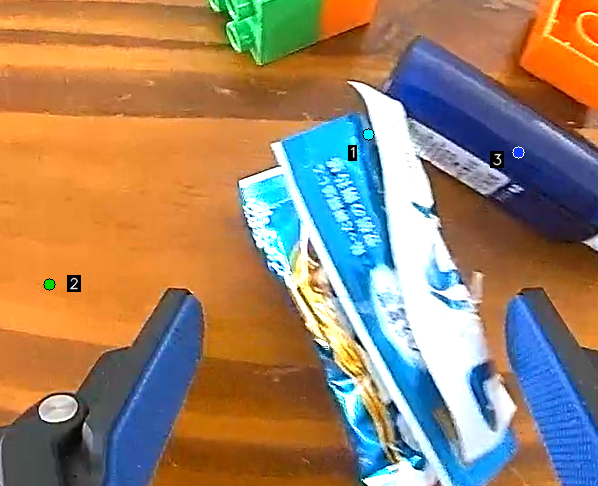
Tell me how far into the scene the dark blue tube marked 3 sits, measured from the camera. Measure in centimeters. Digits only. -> 12.4
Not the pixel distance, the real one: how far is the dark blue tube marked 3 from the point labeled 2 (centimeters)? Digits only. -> 12.3
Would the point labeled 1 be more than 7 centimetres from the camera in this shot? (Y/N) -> Y
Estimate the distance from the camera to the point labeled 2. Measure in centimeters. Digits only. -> 13.4
